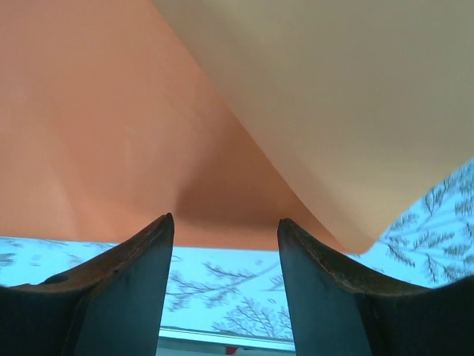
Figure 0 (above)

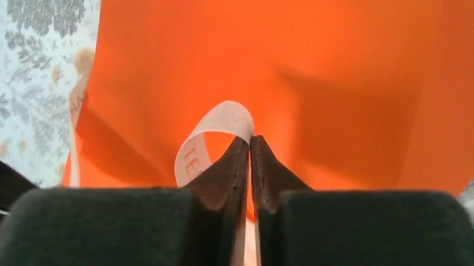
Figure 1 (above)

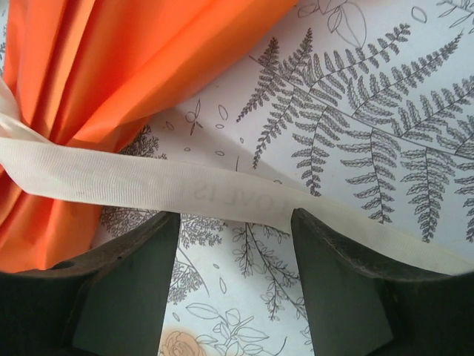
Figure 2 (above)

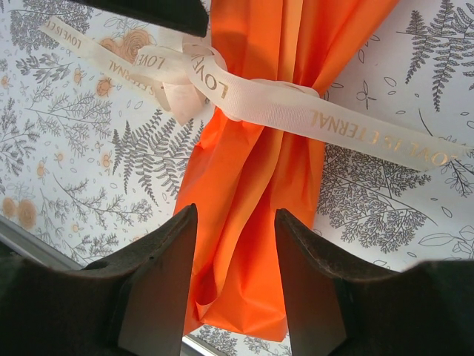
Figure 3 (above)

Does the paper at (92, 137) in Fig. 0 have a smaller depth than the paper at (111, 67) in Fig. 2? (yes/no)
no

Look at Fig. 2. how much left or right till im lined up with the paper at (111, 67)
61 mm to the left

